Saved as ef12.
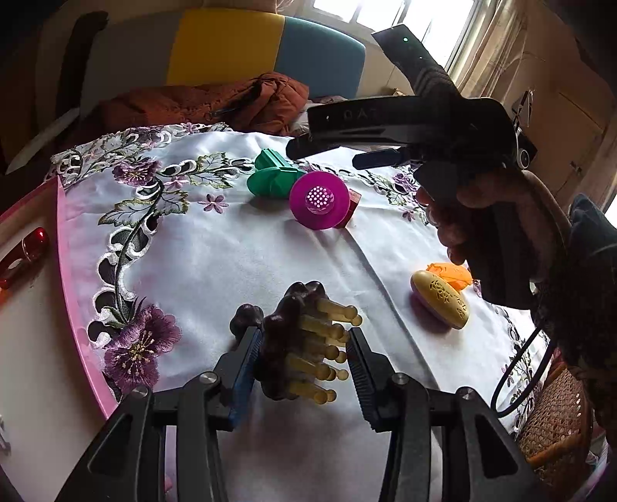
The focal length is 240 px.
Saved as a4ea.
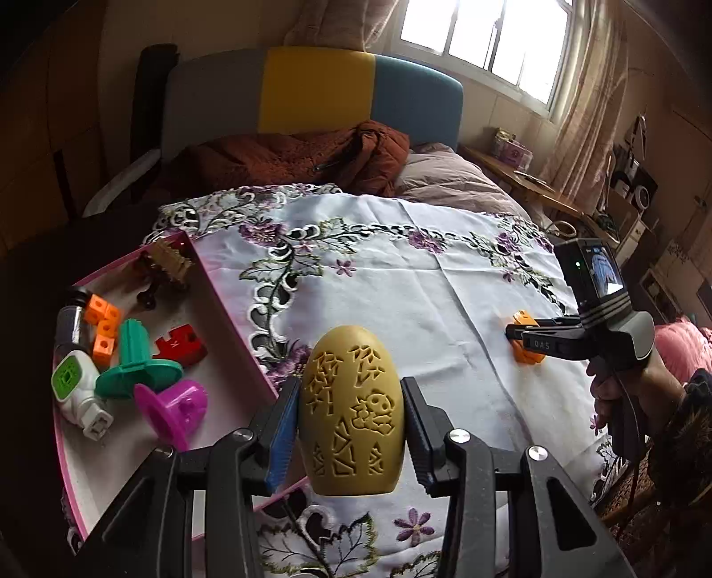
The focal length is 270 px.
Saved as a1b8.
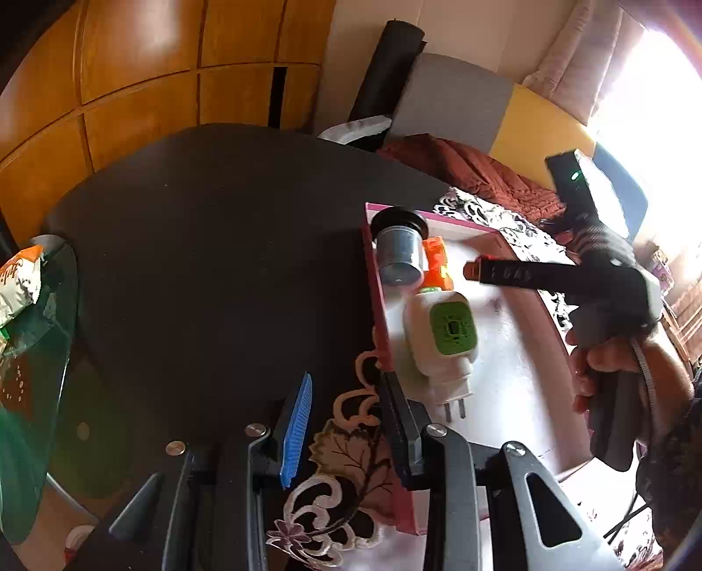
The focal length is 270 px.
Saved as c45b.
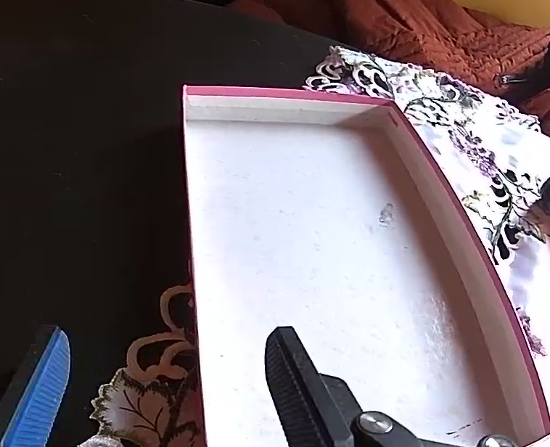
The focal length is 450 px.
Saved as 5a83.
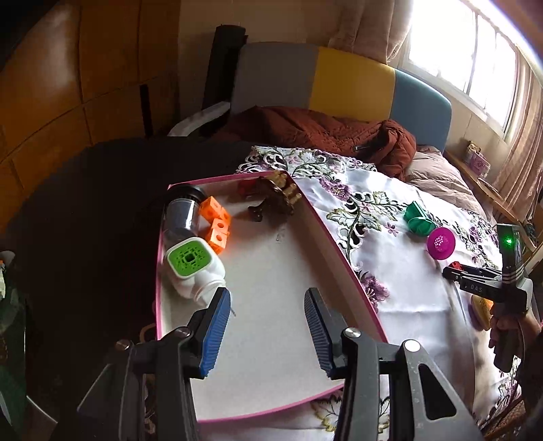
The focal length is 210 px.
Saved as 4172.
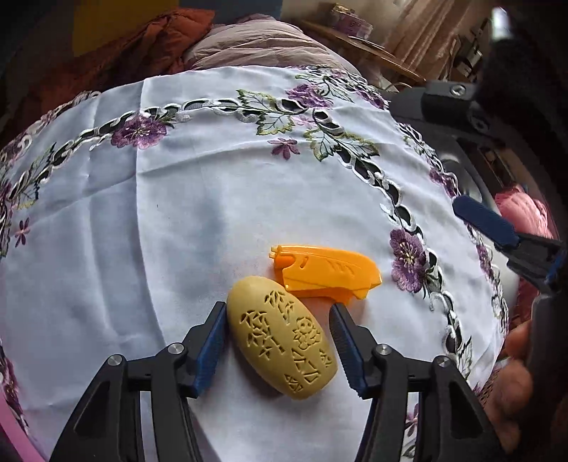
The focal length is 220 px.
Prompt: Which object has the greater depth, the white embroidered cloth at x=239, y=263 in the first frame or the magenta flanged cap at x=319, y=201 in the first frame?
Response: magenta flanged cap

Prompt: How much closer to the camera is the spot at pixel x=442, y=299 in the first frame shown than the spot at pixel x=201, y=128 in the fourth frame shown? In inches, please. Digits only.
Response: 6.2

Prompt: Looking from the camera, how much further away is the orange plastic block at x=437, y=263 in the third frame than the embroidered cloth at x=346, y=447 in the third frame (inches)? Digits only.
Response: 3.3

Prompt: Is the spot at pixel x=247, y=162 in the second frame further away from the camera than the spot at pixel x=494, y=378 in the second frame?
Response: Yes.

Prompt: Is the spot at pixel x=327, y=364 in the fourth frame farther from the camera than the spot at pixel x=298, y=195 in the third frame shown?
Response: No.

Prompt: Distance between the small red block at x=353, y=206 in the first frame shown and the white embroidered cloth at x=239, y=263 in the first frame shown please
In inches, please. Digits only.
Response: 5.2

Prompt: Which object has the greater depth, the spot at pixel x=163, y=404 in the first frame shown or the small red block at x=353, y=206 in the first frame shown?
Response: small red block at x=353, y=206 in the first frame shown

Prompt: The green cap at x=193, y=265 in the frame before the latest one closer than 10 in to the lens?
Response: Yes.

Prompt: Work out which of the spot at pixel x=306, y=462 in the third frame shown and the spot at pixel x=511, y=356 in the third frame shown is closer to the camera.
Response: spot at pixel x=306, y=462 in the third frame shown

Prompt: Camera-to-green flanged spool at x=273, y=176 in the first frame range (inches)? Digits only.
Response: 8.6

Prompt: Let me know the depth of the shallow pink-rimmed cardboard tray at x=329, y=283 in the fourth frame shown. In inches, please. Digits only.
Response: 10.5

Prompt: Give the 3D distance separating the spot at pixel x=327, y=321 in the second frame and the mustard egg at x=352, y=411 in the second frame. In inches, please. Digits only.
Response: 6.4

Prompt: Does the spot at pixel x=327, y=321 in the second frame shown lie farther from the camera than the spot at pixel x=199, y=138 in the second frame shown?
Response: No.

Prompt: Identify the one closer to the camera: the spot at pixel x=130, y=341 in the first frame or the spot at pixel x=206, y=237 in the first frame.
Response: spot at pixel x=130, y=341 in the first frame

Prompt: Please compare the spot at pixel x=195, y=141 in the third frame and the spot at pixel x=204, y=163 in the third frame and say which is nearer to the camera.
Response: spot at pixel x=204, y=163 in the third frame

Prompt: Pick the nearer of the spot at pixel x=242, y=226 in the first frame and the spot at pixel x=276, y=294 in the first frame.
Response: spot at pixel x=276, y=294 in the first frame

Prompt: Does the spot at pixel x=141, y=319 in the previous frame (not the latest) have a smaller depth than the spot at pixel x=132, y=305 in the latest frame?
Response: No.

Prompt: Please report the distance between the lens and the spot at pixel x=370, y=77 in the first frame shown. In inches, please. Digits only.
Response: 37.7

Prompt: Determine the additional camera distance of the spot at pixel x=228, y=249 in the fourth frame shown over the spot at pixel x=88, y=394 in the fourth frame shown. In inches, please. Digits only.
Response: 3.0

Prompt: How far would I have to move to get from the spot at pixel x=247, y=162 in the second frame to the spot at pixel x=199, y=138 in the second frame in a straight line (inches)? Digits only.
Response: 14.3

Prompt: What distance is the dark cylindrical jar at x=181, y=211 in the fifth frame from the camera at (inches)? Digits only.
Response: 8.8

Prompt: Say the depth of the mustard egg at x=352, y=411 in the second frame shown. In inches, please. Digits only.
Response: 3.7

